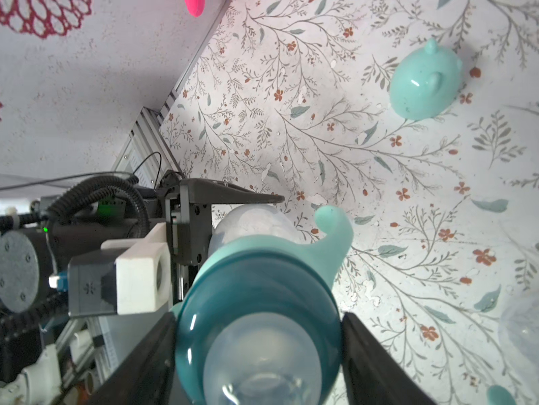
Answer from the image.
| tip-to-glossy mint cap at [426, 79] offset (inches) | right by 6.6, up by 3.4, forward by 7.7 |
